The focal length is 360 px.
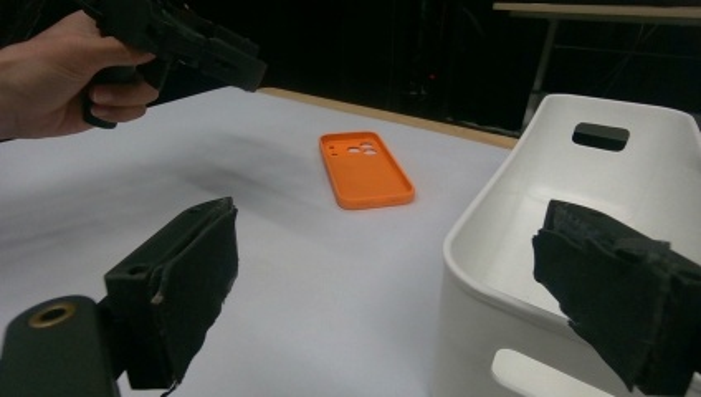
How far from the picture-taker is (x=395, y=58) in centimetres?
152.6

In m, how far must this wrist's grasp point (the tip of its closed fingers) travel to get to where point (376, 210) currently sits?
0.21

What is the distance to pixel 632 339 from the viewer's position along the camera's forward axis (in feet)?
0.21

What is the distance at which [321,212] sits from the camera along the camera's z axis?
325mm

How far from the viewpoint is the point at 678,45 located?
4.611ft

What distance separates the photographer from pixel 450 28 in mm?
1818

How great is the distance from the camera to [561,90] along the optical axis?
1.66 meters

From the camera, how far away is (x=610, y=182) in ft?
1.03

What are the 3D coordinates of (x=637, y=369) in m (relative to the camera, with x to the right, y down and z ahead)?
(0.050, 0.030, 0.062)

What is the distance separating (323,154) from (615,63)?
67.22 inches

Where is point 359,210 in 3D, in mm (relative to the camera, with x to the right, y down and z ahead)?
(10, 12, 327)

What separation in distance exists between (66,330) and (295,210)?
0.894 ft

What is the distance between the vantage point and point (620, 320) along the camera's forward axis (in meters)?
0.07

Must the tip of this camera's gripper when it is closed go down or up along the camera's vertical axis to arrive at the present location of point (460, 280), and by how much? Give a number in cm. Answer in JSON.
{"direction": "down", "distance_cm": 1.9}

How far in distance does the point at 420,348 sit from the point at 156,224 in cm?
24.0

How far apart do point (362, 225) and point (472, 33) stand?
1894 mm

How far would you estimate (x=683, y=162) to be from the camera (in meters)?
0.24

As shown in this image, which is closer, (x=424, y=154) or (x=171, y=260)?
(x=171, y=260)

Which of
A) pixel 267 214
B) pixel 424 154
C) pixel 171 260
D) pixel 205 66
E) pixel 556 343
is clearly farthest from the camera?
pixel 424 154

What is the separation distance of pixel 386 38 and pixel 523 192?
51.49 inches

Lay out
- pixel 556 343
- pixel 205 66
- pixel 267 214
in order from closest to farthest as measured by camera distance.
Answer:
pixel 556 343 → pixel 205 66 → pixel 267 214

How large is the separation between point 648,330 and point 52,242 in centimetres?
36.8

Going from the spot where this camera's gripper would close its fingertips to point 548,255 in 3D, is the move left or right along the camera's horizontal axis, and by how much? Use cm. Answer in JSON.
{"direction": "right", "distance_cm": 4.0}

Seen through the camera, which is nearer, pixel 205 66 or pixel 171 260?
pixel 171 260

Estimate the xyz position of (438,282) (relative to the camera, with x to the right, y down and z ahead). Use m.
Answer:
(0.063, 0.059, 0.252)

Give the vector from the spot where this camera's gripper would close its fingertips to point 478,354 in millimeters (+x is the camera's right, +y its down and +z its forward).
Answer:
(37, 47, 14)

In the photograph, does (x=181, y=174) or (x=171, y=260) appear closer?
(x=171, y=260)
